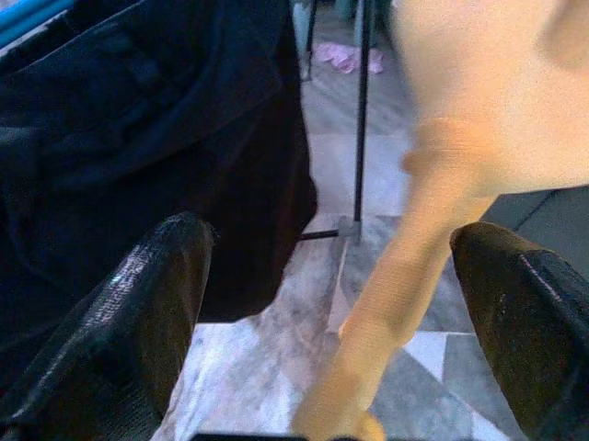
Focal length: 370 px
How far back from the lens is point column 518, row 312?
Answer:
2.9 in.
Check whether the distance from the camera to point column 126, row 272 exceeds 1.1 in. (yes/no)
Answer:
Yes.
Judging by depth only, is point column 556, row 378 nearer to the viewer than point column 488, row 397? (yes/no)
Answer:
Yes.
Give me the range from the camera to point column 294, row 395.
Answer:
29.2 in.
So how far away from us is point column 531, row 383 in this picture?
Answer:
2.7 in.
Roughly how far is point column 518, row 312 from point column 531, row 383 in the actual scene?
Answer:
0.5 in.
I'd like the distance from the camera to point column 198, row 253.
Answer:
3.5 in.
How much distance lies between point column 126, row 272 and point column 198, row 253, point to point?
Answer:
0.8 in.
